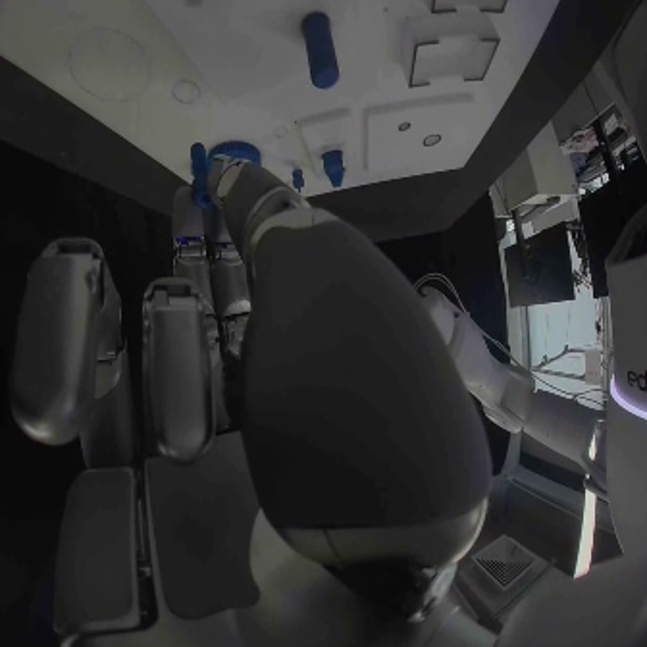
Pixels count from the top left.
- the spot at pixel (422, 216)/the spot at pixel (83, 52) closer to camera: The spot at pixel (83, 52).
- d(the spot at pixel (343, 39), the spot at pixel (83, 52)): 17.5 cm.
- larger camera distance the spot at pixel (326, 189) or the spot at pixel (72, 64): The spot at pixel (326, 189).
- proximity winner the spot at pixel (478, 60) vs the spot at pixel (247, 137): The spot at pixel (478, 60).
